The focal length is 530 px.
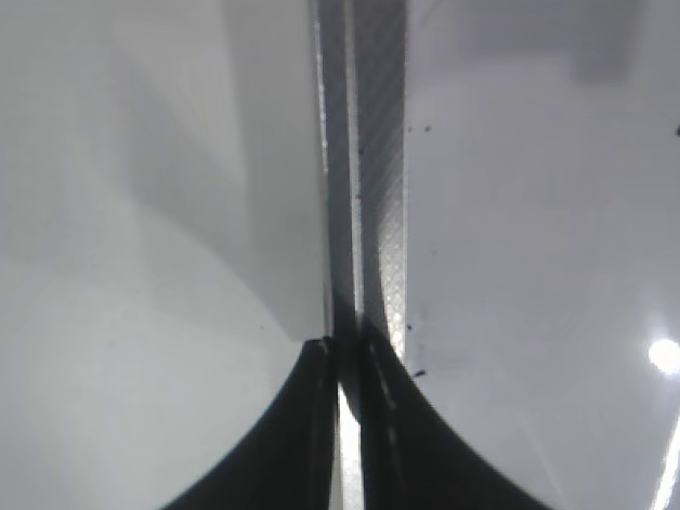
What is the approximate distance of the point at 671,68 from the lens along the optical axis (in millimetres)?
115

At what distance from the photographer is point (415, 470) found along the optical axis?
0.236 ft

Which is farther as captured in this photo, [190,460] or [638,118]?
[190,460]

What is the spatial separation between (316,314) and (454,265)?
1.44 inches

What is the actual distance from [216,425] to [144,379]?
2.4 centimetres

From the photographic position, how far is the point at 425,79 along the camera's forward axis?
109mm

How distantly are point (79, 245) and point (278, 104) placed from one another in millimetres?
57

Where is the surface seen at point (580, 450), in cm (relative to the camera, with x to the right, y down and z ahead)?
(7.4, 6.0, 16.7)

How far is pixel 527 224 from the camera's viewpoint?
128mm

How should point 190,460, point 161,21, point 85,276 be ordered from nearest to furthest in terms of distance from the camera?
point 161,21 < point 85,276 < point 190,460

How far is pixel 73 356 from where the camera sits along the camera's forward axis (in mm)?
137

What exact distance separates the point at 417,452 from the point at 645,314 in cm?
10.1

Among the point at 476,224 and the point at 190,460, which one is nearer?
the point at 476,224

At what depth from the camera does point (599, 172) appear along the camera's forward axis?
0.125 meters

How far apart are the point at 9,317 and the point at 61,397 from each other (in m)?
0.026

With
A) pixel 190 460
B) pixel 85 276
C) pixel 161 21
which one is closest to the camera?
pixel 161 21

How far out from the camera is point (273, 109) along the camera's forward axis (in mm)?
112

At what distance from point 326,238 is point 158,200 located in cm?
3.9

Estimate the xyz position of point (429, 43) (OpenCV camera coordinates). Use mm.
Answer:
(18, -42, 105)

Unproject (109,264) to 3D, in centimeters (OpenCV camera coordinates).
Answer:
(-5.4, 0.2, 12.6)

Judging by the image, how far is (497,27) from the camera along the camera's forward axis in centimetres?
10.4

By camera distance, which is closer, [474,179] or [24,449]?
[474,179]

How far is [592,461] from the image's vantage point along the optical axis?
0.559 feet
